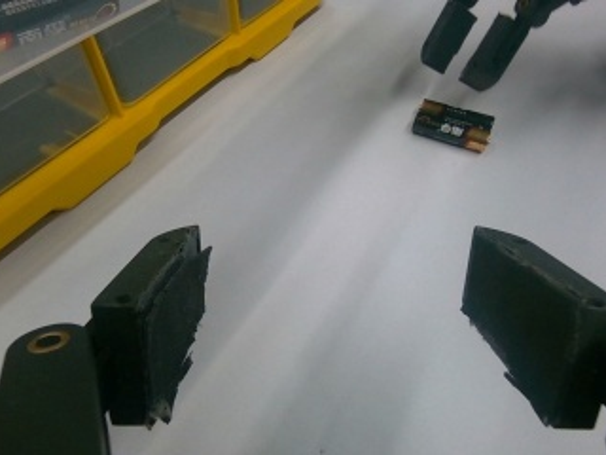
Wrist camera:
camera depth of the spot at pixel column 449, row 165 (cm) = 26
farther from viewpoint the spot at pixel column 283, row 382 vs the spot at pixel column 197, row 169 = spot at pixel column 197, row 169
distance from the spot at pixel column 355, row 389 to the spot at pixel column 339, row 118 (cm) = 19
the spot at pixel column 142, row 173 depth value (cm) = 26
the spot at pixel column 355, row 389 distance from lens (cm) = 18
